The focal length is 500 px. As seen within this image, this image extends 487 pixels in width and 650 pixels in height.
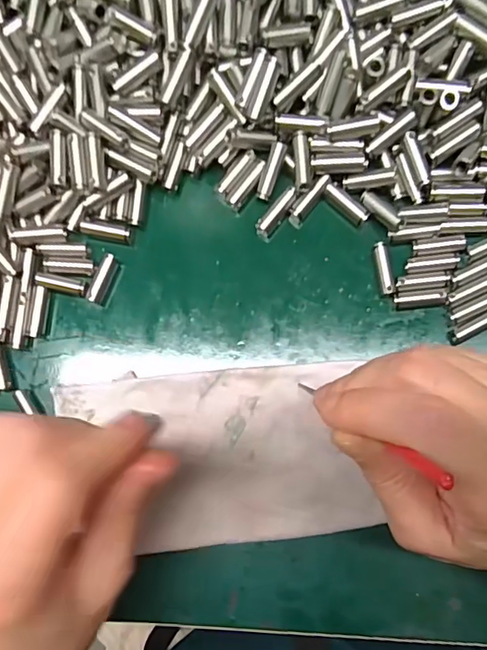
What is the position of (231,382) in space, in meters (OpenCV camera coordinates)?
(-0.005, 0.031, 0.249)

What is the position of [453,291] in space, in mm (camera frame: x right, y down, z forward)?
(100, -13, 240)

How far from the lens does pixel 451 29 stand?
10.13 inches

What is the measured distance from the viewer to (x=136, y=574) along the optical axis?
0.751 ft

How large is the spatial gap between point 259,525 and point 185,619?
0.202ft

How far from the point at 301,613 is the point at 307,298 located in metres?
0.158

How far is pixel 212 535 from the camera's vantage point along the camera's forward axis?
233 millimetres

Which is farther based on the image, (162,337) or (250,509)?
(162,337)

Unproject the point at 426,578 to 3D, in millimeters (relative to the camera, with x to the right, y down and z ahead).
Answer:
(91, 125, 219)

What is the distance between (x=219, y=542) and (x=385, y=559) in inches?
3.31

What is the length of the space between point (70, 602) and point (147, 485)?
4.5 cm

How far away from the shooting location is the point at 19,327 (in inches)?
10.34

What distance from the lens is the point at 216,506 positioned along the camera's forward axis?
0.237 m

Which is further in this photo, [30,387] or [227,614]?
[30,387]

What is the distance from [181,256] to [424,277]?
4.74 inches

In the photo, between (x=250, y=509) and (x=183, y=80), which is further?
(x=183, y=80)

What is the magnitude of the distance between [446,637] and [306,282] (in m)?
0.191

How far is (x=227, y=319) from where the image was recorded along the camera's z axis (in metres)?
0.259

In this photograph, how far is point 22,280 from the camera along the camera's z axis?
266 millimetres

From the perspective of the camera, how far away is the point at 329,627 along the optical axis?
21.9 cm

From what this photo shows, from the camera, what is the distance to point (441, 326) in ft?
0.798
